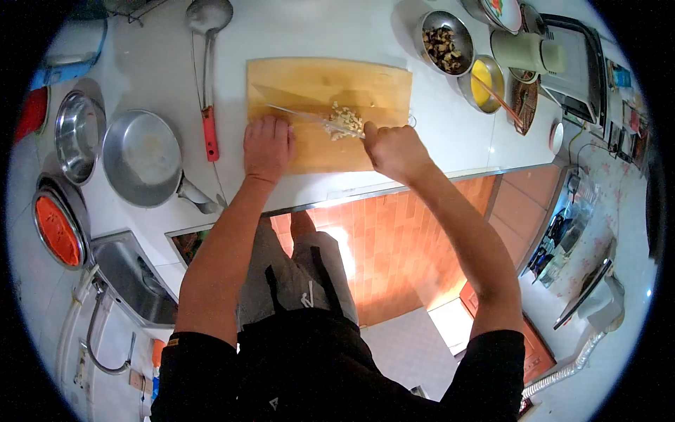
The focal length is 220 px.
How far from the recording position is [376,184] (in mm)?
548

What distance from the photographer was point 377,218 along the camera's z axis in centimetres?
155.2

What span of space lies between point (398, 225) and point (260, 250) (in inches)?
47.66

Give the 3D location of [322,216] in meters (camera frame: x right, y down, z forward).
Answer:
(-0.078, 0.034, 1.405)

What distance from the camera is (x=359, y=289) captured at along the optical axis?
6.612 feet

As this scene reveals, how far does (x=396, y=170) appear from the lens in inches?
12.78

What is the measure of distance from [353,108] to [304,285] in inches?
17.90

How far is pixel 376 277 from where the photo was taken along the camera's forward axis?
194.5 centimetres

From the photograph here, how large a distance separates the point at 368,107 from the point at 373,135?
124mm

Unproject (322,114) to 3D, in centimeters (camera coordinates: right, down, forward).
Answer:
(-2.4, -19.1, 39.5)

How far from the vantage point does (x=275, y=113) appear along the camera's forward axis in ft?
1.14

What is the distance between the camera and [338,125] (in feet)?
1.35

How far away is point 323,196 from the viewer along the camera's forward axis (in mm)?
513

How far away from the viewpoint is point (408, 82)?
39.2cm

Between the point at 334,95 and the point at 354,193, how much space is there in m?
0.24

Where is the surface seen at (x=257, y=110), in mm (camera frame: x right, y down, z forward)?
(-139, -182, 340)
